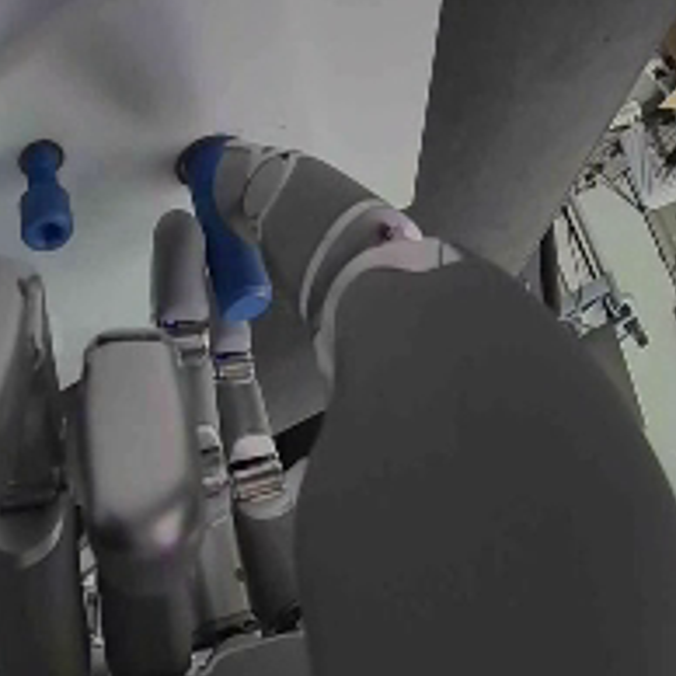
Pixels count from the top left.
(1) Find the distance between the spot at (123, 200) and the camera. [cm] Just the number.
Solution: 13.5
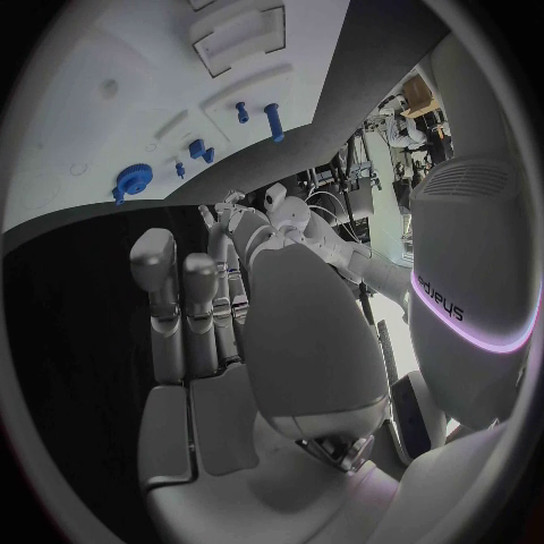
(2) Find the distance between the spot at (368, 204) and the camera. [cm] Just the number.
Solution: 137.1
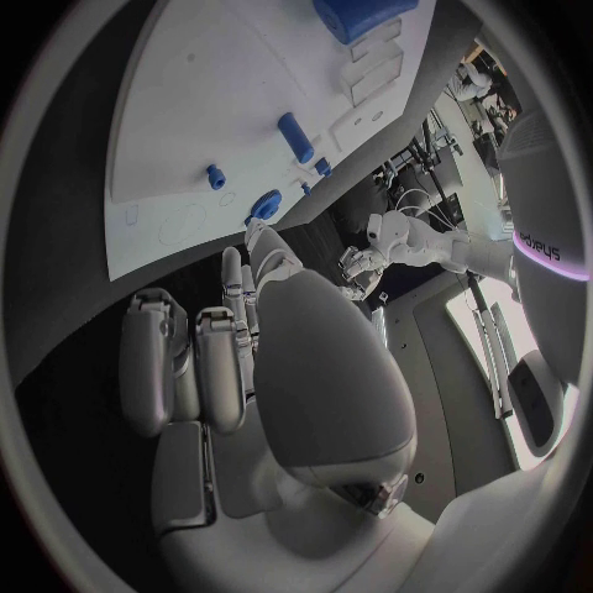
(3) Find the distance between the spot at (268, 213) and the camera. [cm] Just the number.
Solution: 26.4
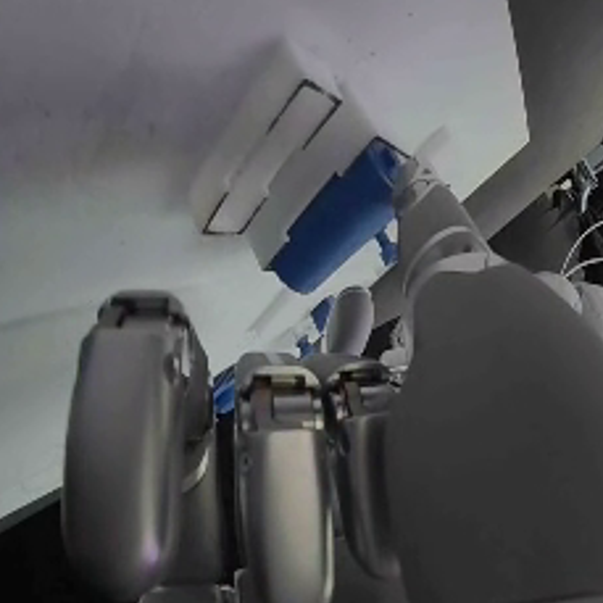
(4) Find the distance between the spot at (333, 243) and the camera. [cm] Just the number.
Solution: 13.7
